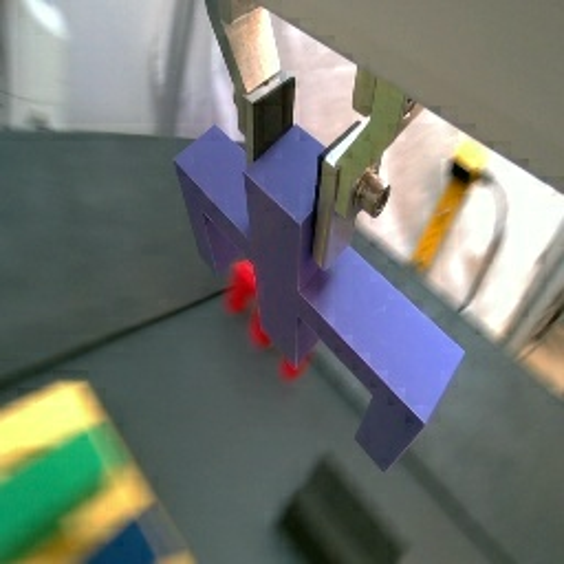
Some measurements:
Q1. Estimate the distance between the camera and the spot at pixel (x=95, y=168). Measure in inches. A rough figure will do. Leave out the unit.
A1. 18

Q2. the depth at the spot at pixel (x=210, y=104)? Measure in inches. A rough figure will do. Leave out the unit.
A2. 40

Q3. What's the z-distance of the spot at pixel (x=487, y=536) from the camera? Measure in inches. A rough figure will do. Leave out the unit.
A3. 19

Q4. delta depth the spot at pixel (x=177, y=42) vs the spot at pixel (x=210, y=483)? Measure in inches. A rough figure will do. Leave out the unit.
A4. 21

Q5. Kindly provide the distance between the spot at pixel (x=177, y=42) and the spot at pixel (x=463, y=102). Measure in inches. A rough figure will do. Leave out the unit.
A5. 40

